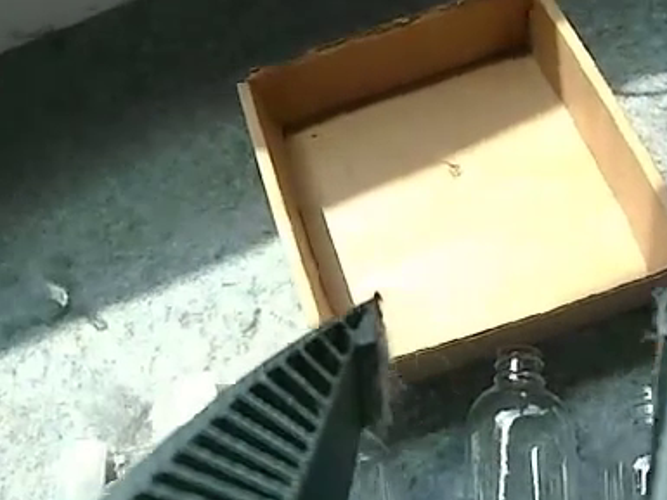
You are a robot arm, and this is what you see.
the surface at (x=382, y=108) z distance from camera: 397 millimeters.
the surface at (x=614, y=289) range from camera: 293 millimeters.
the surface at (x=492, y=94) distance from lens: 388 millimeters.
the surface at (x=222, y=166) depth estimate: 402 millimeters.
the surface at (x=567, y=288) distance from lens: 336 millimeters.
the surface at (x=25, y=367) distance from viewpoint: 373 millimeters.
